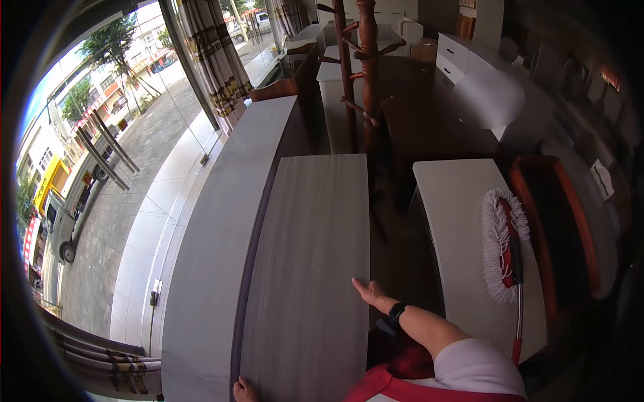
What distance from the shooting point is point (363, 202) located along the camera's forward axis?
0.74 meters

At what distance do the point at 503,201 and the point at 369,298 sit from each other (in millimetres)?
622

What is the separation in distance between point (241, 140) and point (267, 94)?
123.3 cm

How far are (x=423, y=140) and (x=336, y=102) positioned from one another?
733 mm

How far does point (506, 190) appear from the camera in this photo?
0.62 metres

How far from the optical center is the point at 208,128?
7.365 feet

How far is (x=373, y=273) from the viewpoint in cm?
140.1

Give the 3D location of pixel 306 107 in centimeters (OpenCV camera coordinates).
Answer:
(-15.8, -57.5, 129.6)

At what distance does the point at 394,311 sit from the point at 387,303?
0.147 ft

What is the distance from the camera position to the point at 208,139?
2.08 m

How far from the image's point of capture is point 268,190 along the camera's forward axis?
0.84 m

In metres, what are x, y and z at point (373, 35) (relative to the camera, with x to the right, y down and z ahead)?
(0.141, -0.516, 0.517)

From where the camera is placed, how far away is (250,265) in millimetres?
655

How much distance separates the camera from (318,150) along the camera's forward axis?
161.2 cm

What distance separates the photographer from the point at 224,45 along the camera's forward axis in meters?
1.43

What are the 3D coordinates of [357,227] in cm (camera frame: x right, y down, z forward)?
(9.2, 11.1, 68.7)
